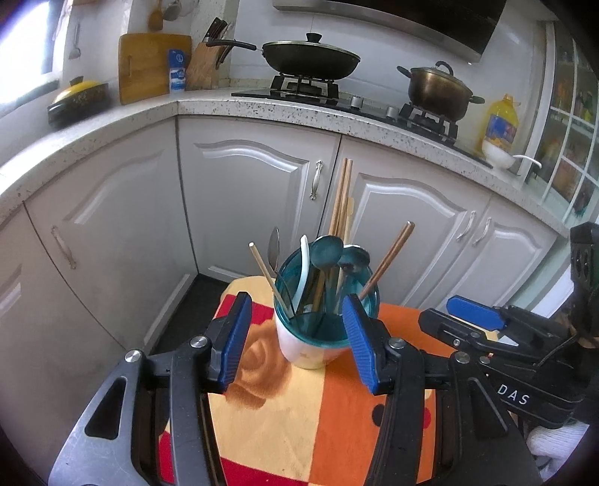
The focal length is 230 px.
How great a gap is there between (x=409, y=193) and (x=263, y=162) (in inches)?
14.79

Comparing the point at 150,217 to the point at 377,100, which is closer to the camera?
the point at 150,217

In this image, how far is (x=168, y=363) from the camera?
66 millimetres

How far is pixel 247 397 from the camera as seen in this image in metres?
0.25

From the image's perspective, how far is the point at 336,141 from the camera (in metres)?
0.48

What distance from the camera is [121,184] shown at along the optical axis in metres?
0.40

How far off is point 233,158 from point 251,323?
16.82 inches

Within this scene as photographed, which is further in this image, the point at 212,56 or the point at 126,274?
the point at 212,56

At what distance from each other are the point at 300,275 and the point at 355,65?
26.76 inches

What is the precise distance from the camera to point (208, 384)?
6.2 cm

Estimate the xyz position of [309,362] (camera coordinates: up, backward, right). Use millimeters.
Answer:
(-145, -259, 16)

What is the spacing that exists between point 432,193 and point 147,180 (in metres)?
0.73

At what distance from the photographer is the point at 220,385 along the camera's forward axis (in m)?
0.06

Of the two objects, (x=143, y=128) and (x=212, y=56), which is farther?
(x=212, y=56)

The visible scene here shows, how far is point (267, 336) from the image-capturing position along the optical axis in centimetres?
32.4

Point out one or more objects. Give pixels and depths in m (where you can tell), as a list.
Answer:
- knife block (204, 65): 0.655 m
- wok (311, 56): 0.490 m
- speckled counter (262, 110): 0.449 m
- cutting board (148, 67)
- pot (440, 88): 0.481 m
- blue-rimmed white utensil cup (315, 337)

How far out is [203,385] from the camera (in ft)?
0.20

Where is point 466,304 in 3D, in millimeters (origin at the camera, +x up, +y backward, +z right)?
(-54, -162, 154)
